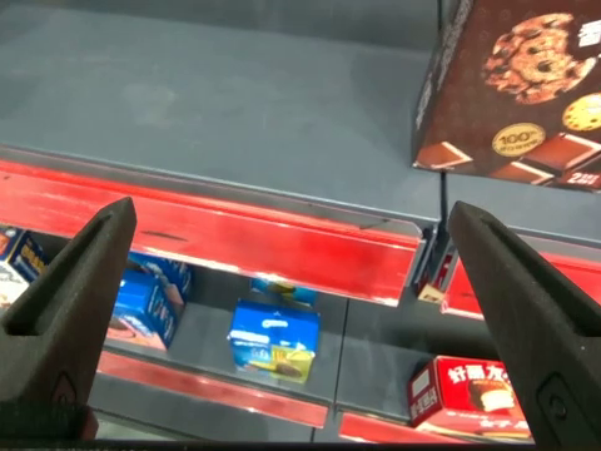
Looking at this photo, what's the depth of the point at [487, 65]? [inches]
roughly 6.4 in
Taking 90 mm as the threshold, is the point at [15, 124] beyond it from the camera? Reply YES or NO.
YES
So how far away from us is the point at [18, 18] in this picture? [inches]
roughly 11.1 in
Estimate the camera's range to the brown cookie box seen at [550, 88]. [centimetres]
roughly 16.7 cm
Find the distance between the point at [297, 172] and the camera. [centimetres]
roughly 21.0 cm
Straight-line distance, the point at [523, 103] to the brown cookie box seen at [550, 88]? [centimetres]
roughly 1.0 cm
